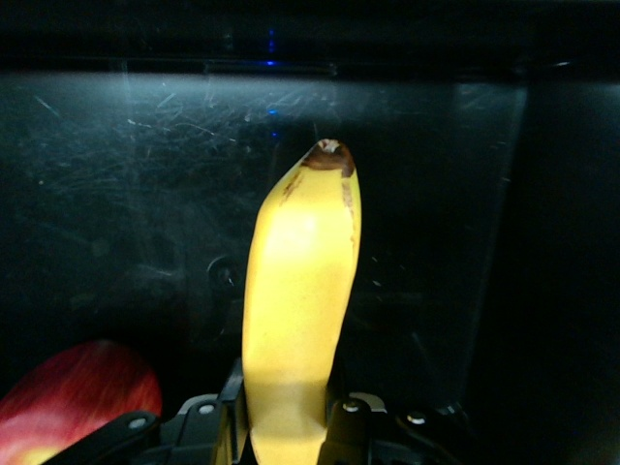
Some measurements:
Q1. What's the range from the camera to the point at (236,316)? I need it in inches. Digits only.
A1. 8.6

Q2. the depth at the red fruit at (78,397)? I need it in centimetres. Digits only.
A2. 16.6

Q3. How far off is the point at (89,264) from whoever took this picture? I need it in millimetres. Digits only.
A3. 200

